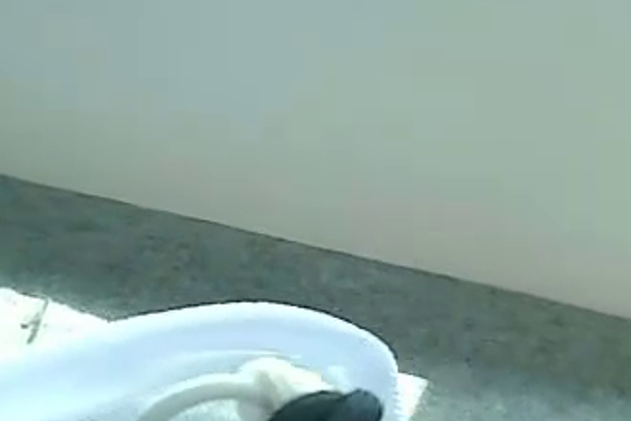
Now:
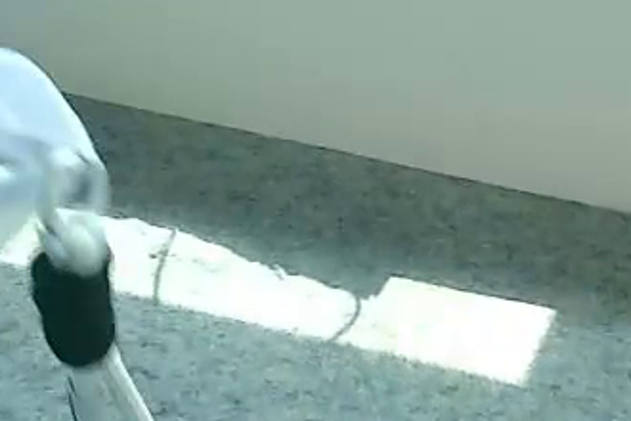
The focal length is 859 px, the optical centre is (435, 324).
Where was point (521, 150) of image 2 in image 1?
[395, 227]
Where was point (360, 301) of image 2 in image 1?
hidden
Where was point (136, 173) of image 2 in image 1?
[8, 243]
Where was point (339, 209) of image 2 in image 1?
[217, 281]
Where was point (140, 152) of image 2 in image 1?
[12, 221]
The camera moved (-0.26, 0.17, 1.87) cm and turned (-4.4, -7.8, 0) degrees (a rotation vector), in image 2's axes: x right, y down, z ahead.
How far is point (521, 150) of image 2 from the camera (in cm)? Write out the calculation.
Same point in image 1: (395, 227)
Lens distortion: small
Without the rotation = (395, 227) rotated by (4.4, 7.8, 0) degrees = (512, 159)
Parallax in x = 512 - 521 = -9 px, too small to triangulate
Estimated depth ≈ 50.3 cm
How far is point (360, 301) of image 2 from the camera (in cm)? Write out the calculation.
Same point in image 1: hidden, so can't triangulate
Estimated depth ≈ 41.6 cm
